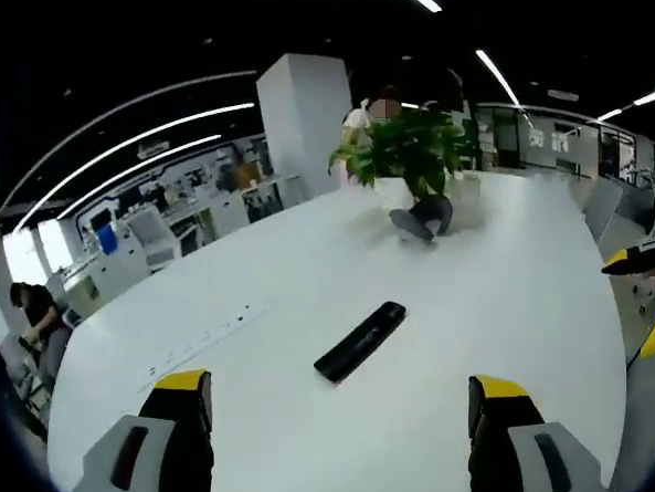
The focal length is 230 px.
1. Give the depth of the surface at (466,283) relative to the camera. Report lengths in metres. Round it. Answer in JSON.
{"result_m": 0.34}
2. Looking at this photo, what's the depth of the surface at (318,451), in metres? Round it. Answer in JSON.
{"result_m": 0.16}
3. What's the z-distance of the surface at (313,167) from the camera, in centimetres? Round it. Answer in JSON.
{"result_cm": 297}
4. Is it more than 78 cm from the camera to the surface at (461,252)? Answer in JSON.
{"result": false}
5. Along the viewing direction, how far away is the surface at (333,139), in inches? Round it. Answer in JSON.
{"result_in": 119}
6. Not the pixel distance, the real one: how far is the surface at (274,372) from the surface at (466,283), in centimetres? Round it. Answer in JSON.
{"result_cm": 33}
